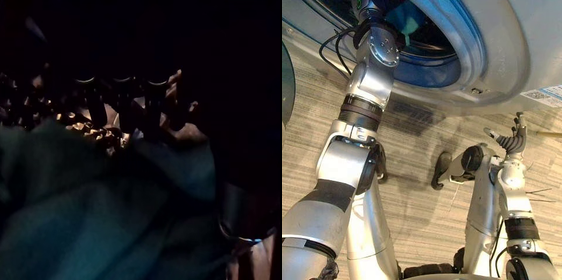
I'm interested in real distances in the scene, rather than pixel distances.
pixel [109, 158] / pixel [225, 190] distance:
9.7 centimeters
pixel [94, 89] observed depth:
8.6 centimeters
pixel [250, 240]/pixel [110, 148] closer to camera:
pixel [250, 240]
pixel [17, 128] vs pixel [109, 158] nearer:
pixel [17, 128]
pixel [225, 190] observed depth:
13.1 centimeters
pixel [214, 218] distance to camera:
12.7 centimeters
